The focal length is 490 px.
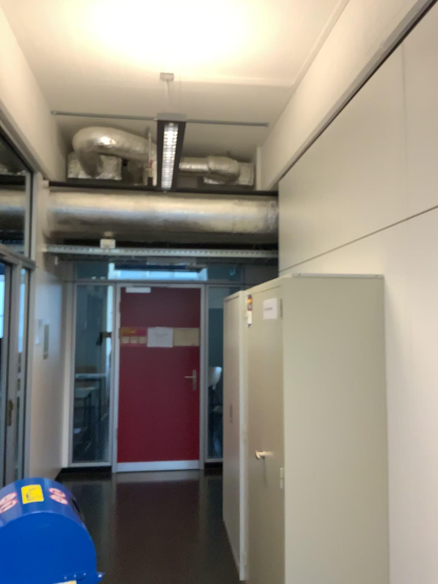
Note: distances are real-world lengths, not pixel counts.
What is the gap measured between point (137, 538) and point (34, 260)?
230 centimetres

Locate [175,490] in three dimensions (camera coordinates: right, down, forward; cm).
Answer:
(-42, 203, 488)

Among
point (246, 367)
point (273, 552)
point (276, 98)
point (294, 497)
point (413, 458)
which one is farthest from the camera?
point (276, 98)

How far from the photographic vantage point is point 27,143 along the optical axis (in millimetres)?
3564

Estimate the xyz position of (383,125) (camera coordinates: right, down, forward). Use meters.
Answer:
(0.81, -0.78, 2.40)

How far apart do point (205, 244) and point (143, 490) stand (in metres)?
2.51

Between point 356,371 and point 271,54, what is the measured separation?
7.55 feet

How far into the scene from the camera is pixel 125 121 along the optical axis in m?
4.51

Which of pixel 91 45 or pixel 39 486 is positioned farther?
pixel 91 45

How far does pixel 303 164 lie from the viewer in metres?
3.74

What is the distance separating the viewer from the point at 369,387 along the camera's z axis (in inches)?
92.4

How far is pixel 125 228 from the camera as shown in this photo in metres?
4.55

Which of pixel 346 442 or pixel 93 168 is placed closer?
pixel 346 442

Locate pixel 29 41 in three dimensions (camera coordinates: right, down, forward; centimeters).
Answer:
(-126, -163, 329)

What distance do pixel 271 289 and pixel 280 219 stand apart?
1.96 m

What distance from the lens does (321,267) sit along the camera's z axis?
3230 millimetres

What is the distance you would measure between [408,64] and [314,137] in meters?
1.28

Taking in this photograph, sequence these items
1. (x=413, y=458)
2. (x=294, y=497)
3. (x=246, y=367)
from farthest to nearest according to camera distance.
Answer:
(x=246, y=367) > (x=294, y=497) > (x=413, y=458)

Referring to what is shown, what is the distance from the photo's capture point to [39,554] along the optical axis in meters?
1.52

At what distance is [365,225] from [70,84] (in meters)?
2.64

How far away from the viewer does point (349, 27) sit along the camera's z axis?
2.78 meters

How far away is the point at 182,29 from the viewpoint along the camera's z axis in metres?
3.13

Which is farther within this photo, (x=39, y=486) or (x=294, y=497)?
(x=294, y=497)
